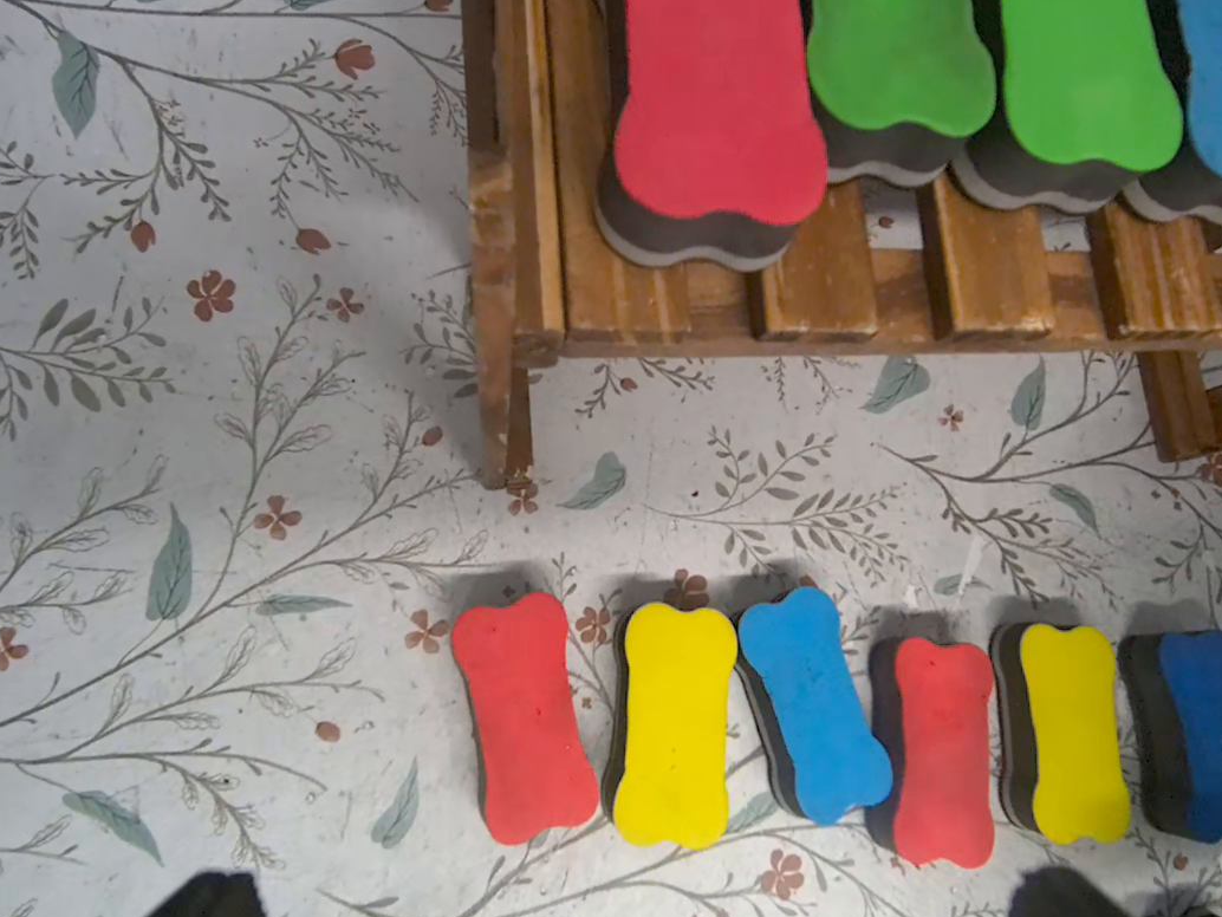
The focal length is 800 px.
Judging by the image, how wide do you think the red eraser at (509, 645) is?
3.1 cm
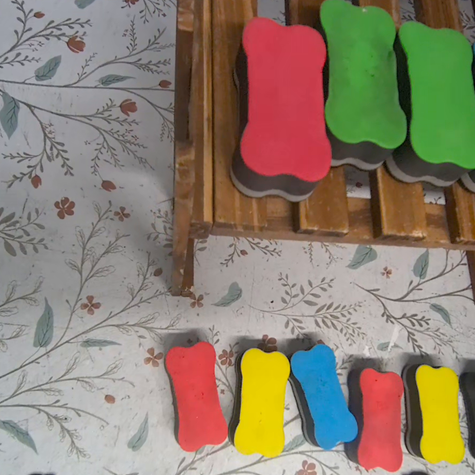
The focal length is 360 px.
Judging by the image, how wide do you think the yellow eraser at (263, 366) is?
3.3 cm
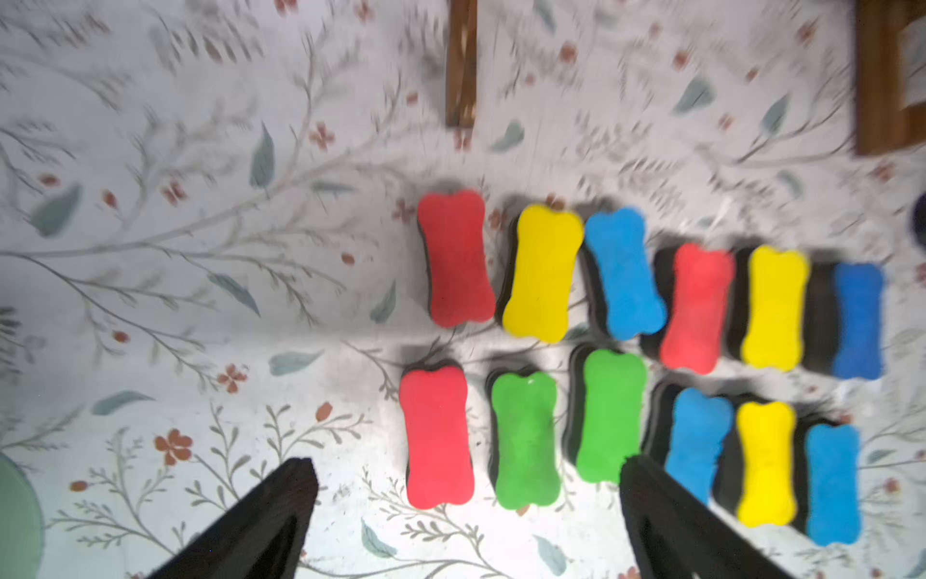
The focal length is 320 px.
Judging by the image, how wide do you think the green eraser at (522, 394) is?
3.2 cm
